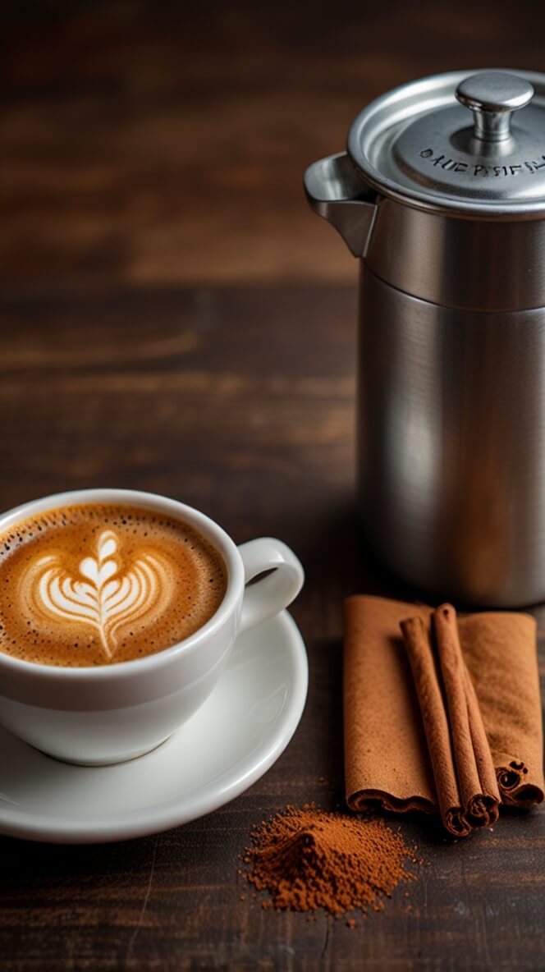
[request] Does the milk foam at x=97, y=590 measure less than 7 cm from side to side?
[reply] Yes.
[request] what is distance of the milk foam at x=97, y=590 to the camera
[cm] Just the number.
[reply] 64.1
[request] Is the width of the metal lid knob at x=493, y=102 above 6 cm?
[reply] No.
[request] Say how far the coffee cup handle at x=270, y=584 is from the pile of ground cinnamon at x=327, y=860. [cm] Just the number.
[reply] 10.9
